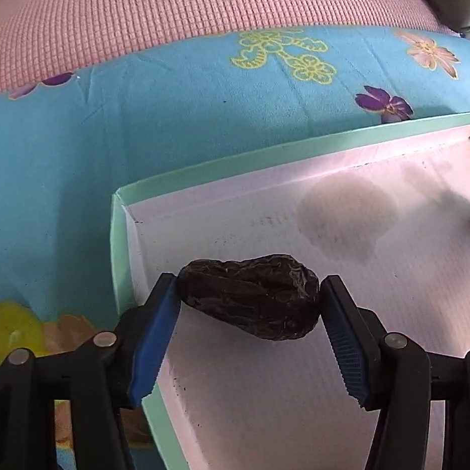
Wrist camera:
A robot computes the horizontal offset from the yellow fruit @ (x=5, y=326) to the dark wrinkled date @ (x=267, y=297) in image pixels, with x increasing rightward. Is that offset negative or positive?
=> positive
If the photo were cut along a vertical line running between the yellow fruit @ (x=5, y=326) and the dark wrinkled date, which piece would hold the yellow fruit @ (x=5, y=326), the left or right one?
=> left
